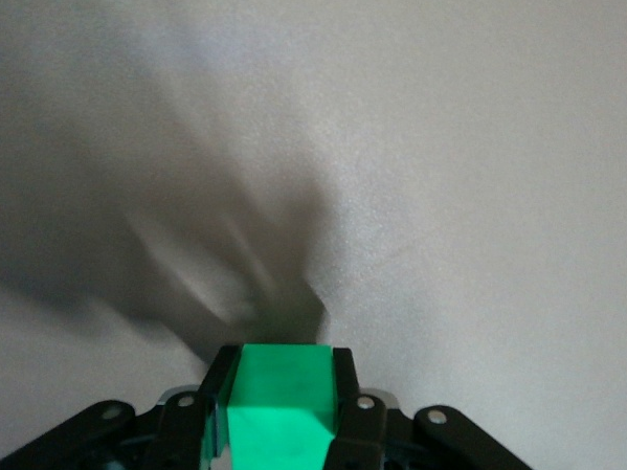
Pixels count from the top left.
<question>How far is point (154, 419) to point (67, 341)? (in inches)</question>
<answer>About 2.4in, straight-line.</answer>
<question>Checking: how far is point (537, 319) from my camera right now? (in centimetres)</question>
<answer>18.9cm.</answer>
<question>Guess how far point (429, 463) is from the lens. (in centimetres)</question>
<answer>The depth is 10.4cm.</answer>
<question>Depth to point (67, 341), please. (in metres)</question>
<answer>About 0.150m from the camera.</answer>
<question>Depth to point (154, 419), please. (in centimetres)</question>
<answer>It's about 11.4cm away.</answer>
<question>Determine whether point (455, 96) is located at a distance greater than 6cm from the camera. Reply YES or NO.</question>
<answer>YES</answer>
